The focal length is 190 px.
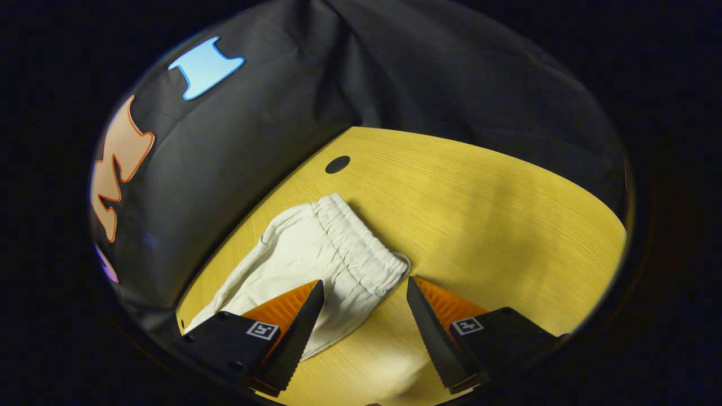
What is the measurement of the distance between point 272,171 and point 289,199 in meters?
0.118

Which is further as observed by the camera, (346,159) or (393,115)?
(393,115)

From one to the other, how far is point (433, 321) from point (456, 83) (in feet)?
1.659

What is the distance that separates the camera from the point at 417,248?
16.6 cm

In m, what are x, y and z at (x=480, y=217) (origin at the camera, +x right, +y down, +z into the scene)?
(0.120, 0.011, 0.156)

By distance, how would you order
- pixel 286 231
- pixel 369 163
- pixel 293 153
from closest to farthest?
pixel 286 231, pixel 369 163, pixel 293 153

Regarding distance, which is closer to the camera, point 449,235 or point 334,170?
point 449,235

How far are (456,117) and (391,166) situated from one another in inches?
12.39

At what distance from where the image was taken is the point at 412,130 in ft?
1.653

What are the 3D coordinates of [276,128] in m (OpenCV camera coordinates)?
(-0.189, -0.196, 0.331)

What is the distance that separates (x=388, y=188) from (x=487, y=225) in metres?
0.140

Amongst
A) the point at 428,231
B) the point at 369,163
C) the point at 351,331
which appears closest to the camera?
the point at 351,331

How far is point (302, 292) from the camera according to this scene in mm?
115

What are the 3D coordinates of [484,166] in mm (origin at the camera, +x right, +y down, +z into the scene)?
(161, -61, 194)

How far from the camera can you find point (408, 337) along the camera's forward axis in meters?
0.110

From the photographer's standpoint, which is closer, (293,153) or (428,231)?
(428,231)

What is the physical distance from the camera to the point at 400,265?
14.4cm

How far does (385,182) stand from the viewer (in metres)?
0.252

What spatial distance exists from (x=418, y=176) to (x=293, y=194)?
0.245 meters

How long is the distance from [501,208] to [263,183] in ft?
1.514

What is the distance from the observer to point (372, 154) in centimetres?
32.0

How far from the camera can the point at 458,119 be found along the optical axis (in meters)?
0.387

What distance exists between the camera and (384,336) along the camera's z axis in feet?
0.382
